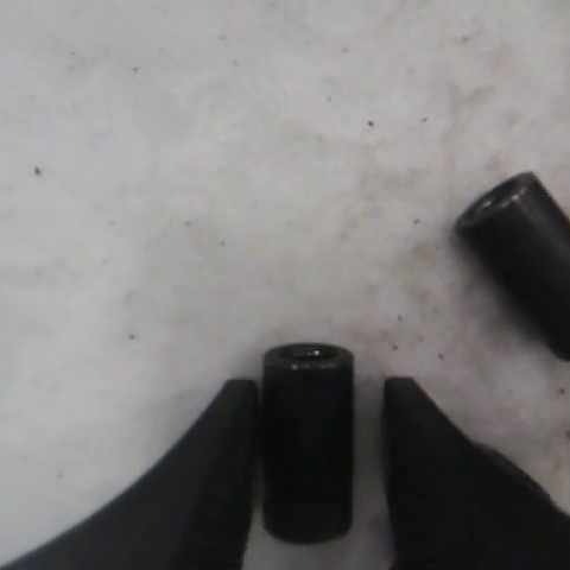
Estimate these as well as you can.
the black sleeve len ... 36 millimetres
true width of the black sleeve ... 17 millimetres
